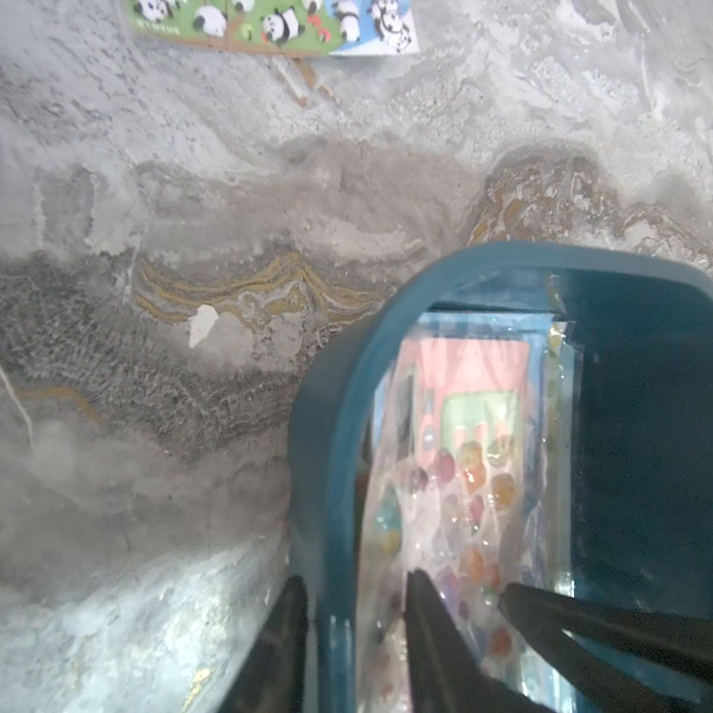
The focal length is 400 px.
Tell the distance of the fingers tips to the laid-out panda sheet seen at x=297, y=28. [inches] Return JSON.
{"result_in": 6.3}
